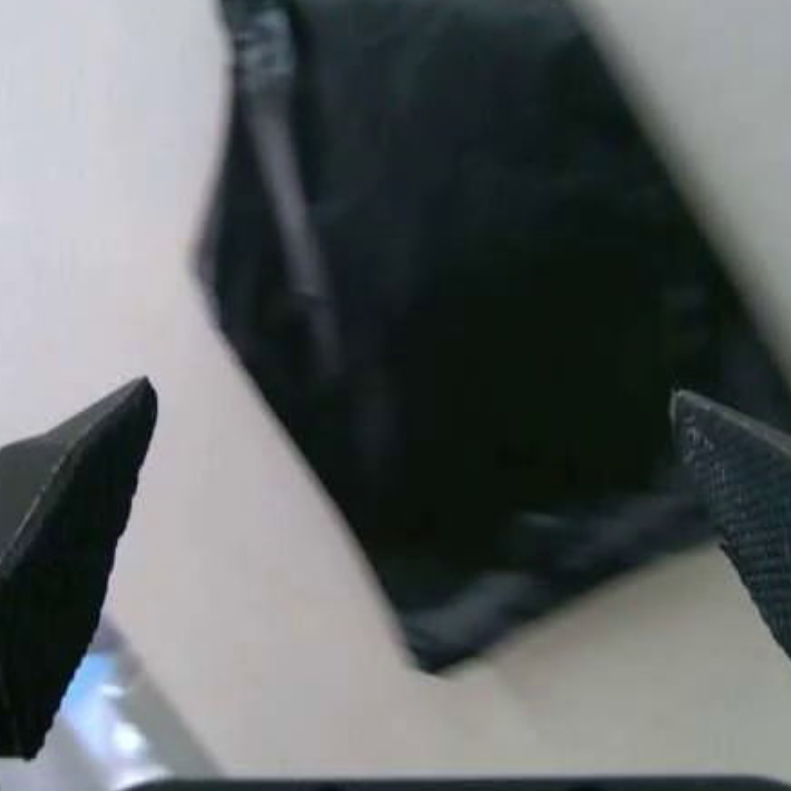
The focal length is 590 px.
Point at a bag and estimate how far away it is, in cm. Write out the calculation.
Location: (466, 284)
Edges: (249, 372), (647, 144)
Apparent size = sqrt((647 - 249)**2 + (372 - 144)**2) = 459 px
Actual size ~ 29.3 cm
Distance from the camera = focal length * actual size / apparent size = 590 * 29.3 / 459 = 37.7 cm
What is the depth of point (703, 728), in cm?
47.9
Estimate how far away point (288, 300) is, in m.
0.433
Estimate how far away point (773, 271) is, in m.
0.354
